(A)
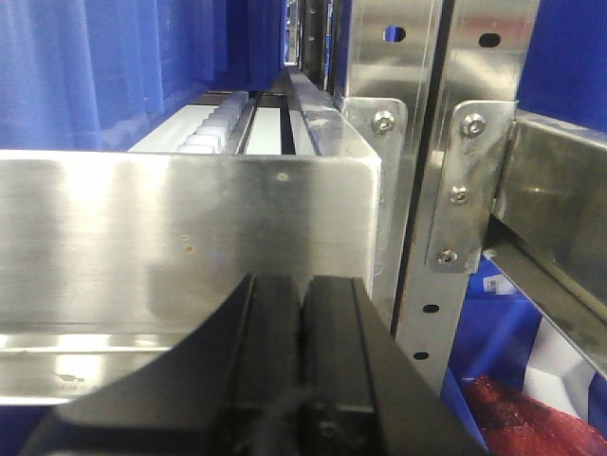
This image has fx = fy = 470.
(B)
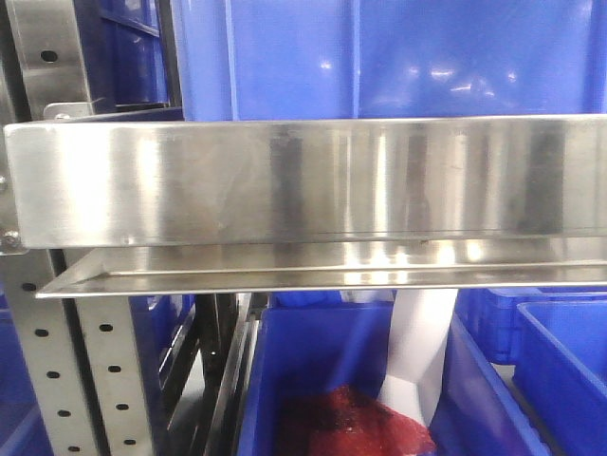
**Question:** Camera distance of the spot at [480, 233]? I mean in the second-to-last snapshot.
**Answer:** About 0.318 m.

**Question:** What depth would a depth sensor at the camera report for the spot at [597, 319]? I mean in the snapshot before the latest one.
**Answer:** 0.281 m, roughly.

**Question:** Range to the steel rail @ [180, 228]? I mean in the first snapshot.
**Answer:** About 0.159 m.

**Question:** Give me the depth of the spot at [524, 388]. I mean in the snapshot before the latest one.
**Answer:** I'd estimate 0.970 m.

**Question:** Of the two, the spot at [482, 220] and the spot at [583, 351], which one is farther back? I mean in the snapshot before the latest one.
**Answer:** It would be the spot at [482, 220].

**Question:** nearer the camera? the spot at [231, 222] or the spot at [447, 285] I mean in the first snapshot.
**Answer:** The spot at [231, 222] is nearer the lens.

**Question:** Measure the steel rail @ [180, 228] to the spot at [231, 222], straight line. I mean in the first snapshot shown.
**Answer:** Just about 0.020 m.

